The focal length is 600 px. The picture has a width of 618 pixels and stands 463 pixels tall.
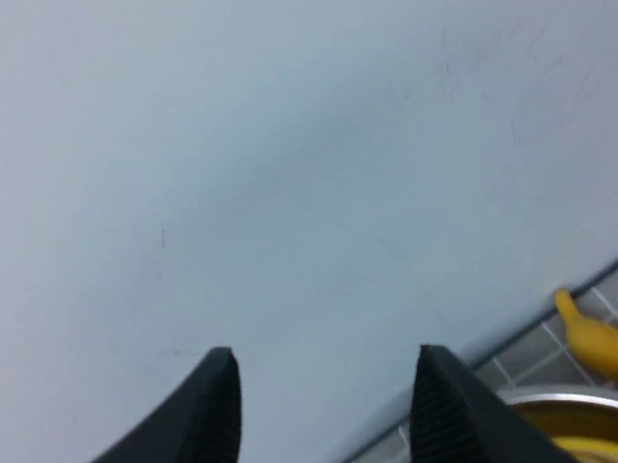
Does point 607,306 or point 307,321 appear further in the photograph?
point 607,306

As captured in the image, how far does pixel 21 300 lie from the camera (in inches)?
9.33

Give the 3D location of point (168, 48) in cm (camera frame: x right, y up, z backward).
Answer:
(-4.6, 6.0, -20.0)

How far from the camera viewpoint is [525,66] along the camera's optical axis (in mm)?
275

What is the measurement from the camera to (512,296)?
15.93 inches

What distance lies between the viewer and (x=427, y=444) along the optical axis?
10.4 centimetres

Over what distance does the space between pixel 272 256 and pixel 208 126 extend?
79 millimetres

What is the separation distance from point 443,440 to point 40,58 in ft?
0.532

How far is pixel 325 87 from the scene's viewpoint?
0.235 m

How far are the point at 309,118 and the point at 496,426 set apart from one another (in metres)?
0.175

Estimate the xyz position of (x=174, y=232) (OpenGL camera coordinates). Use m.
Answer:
(-0.055, 0.000, -0.247)

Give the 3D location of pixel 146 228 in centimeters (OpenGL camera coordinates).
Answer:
(-6.5, 0.1, -24.0)

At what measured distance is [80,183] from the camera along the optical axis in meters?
0.216

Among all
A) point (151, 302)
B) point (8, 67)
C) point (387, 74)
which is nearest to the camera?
point (8, 67)

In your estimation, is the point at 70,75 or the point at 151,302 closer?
the point at 70,75

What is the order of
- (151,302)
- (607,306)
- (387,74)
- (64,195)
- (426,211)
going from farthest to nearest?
(607,306)
(426,211)
(151,302)
(387,74)
(64,195)

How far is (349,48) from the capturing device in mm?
229

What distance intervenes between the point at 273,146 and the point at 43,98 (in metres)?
0.086

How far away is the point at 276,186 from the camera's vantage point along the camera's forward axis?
0.835 feet

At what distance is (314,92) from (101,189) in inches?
3.48

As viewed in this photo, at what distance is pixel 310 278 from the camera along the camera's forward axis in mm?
302

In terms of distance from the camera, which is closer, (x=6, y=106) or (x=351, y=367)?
(x=6, y=106)

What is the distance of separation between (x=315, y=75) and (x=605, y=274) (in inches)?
12.79
